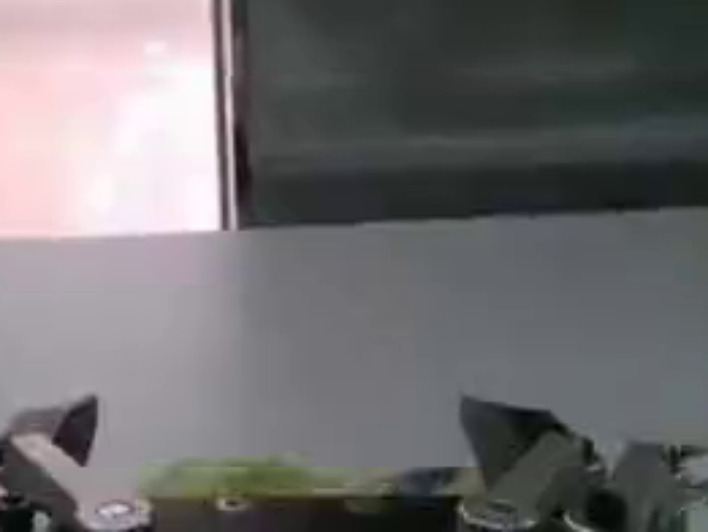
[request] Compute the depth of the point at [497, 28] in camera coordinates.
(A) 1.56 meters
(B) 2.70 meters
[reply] (A)
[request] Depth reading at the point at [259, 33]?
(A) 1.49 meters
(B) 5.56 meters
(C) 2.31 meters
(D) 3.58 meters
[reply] (A)
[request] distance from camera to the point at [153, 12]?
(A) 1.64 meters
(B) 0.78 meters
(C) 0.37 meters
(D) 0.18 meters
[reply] (A)
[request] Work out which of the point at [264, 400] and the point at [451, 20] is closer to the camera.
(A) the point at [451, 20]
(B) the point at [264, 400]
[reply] (B)
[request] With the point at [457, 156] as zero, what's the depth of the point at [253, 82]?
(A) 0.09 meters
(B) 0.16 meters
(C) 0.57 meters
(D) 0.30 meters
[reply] (D)
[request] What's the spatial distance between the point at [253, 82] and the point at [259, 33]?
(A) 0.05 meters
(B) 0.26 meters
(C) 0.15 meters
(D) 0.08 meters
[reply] (D)
